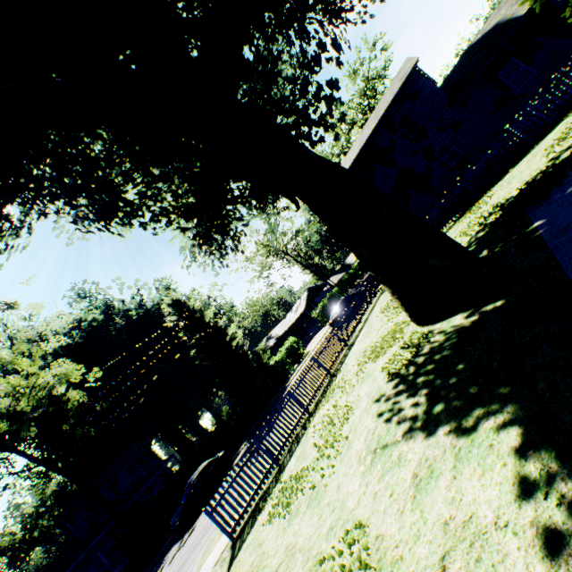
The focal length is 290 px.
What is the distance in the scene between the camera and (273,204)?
811 inches

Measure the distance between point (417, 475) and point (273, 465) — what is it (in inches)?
310

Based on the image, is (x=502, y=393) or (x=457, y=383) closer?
(x=502, y=393)

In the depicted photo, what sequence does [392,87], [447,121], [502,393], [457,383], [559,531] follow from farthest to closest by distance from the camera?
[392,87]
[447,121]
[457,383]
[502,393]
[559,531]

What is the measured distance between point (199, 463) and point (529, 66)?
3499 centimetres

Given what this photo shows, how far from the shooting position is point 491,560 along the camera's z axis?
8.36ft

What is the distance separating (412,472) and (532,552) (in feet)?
6.46

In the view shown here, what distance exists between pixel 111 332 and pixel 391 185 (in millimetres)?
45187

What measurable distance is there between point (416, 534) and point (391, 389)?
3764mm

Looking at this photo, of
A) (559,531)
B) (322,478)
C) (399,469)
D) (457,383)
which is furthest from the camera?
(322,478)

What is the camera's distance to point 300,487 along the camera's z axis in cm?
727

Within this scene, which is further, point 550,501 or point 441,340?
point 441,340

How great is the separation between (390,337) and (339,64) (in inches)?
574

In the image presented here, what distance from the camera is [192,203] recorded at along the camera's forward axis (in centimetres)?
1383

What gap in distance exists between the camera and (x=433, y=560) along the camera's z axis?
9.82ft

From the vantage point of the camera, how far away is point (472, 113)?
1852 centimetres

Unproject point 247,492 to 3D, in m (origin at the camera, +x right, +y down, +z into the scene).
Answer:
(-1.28, 6.78, 9.41)

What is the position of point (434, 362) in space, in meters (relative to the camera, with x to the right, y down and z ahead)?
(3.17, 1.63, 6.10)

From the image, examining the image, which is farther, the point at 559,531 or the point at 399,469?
the point at 399,469

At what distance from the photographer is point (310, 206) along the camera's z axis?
9.06m

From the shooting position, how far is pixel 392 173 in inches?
878

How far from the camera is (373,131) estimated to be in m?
20.7

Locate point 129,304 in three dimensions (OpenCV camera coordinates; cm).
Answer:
(-2728, 319, 4975)
